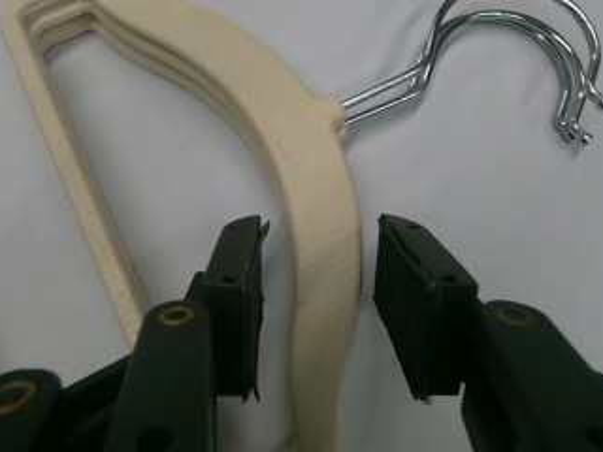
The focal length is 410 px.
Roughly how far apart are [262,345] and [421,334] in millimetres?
49

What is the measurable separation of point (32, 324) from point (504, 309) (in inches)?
4.53

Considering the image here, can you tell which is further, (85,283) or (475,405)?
(85,283)

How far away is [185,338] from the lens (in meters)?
0.061

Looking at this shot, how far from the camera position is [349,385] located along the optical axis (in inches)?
4.27

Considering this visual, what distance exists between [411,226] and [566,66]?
0.087 meters

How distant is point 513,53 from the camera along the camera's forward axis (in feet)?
0.433

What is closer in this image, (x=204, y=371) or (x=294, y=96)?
(x=204, y=371)

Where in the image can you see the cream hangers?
[321, 189]

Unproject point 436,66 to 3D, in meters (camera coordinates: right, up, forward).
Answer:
(0.042, 0.050, 0.130)

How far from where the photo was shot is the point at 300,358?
0.103 m

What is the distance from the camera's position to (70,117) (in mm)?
121

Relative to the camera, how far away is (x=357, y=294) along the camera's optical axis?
4.04 inches

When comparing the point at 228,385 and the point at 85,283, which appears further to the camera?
the point at 85,283

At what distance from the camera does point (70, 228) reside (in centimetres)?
11.4

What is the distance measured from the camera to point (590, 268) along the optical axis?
11.8 centimetres

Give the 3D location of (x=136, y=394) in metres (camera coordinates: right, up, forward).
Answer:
(-0.021, -0.022, 0.051)

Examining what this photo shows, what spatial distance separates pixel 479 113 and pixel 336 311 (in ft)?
0.247
